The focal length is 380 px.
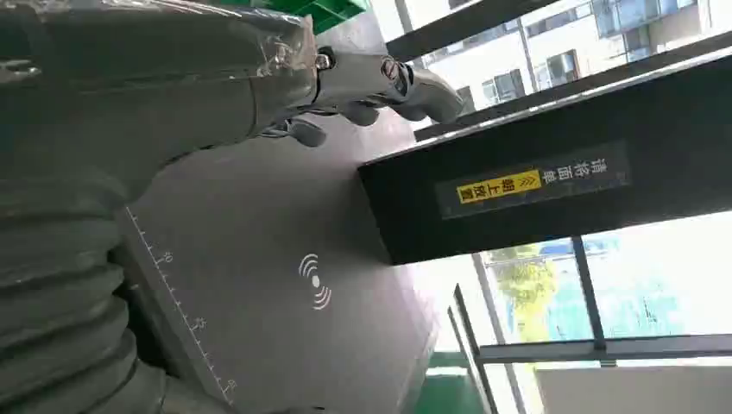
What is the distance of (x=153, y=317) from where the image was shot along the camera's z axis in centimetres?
18.1

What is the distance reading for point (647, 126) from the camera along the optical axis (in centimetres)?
28.3

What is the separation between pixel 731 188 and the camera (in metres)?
0.28

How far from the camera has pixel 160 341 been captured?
18.3cm

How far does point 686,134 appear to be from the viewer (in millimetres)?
277
